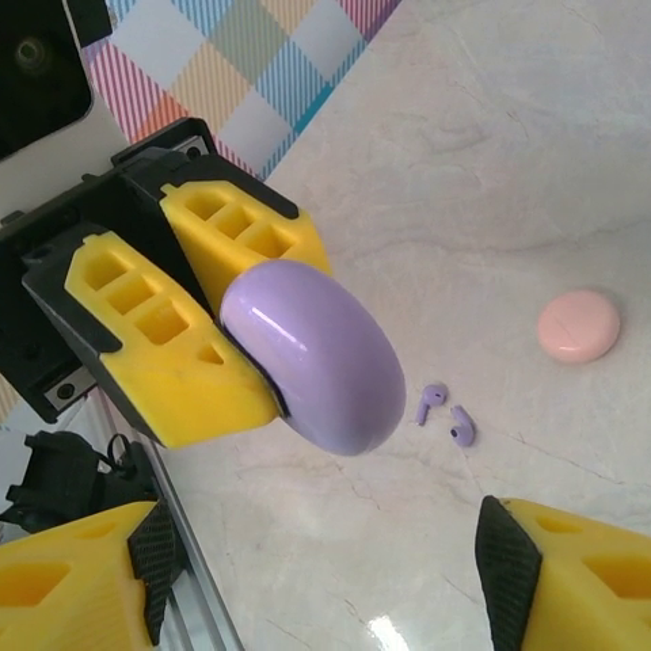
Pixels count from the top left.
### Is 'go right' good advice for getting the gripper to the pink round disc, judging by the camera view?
Yes.

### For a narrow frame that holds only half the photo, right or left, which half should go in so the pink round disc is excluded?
Left.

